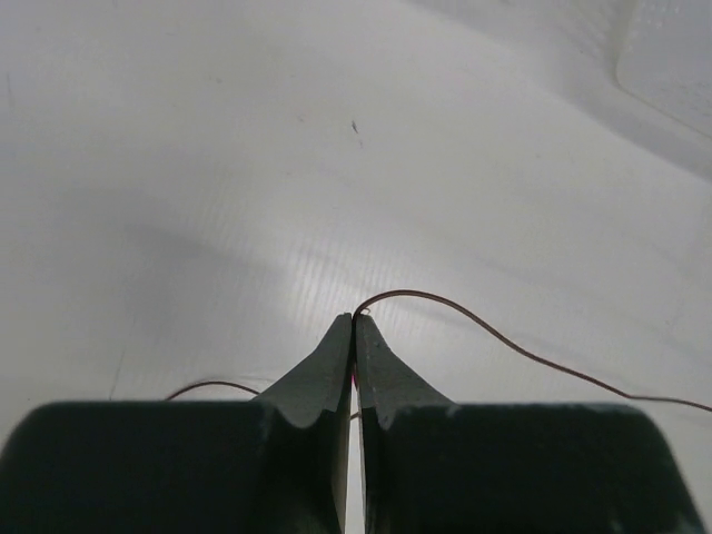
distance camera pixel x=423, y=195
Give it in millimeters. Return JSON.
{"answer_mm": 284}
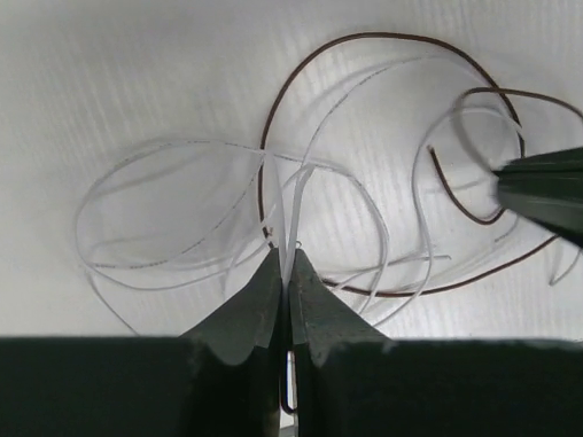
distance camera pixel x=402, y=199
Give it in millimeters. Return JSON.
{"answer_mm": 189}
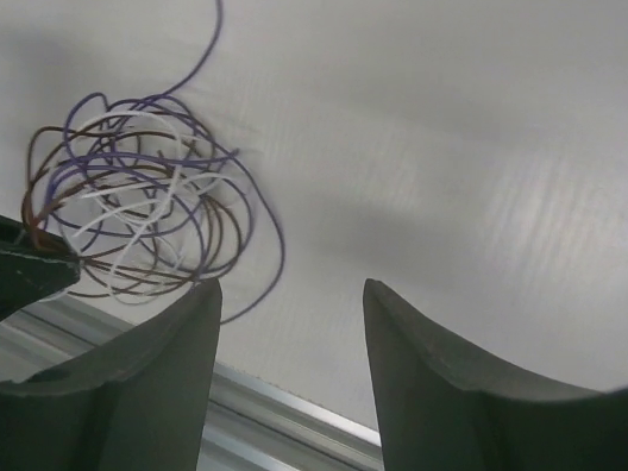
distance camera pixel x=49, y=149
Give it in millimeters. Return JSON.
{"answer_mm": 277}
